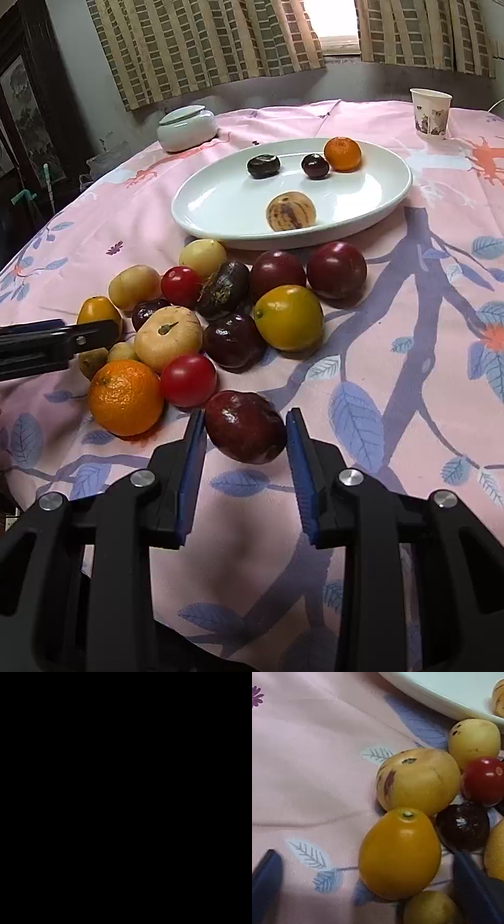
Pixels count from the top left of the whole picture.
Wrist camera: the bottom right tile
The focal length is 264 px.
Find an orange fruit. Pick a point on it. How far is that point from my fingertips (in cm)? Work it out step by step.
Where the fingertips would meet: pixel (366, 850), depth ≈ 13.1 cm
Orange fruit: pixel (399, 853), depth ≈ 10.2 cm
Ahead = object depth − fingertip depth = 10.2 − 13.1 = -2.9 cm
Right of the fingertips ≈ 1.4 cm
Down from the fingertips ≈ -0.6 cm
Straight-line distance = √(ahead² + right² + down²) = √((-2.9)² + 1.4² + (-0.6)²) = 3.3 cm
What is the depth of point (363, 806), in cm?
14.8
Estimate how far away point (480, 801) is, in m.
0.14
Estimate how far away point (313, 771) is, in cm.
15.7
